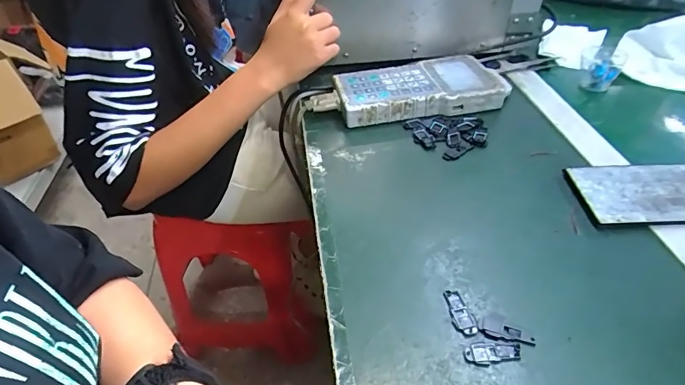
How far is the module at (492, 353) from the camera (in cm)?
31.4
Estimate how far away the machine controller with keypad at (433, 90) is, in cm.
57.3
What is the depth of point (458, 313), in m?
0.338
